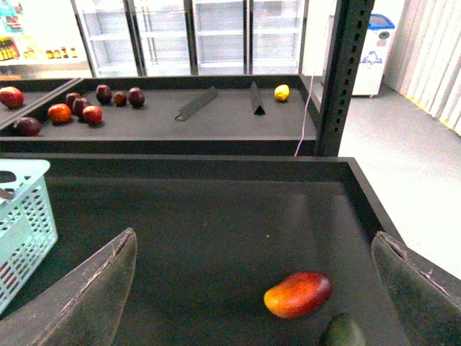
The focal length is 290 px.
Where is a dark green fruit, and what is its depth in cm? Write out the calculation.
Pixel: (345, 332)
Endpoints: (326, 329), (361, 329)
Apparent span = 361 − 326 = 35 px
Physical span ≈ 4.9 cm
Distance from the camera = focal length × physical span / apparent span = 290 × 4.9 / 35 = 40.6 cm
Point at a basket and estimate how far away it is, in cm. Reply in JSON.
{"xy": [25, 217], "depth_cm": 52.4}
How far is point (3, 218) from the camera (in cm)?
48.3
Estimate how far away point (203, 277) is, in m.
0.56
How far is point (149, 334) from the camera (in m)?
0.47
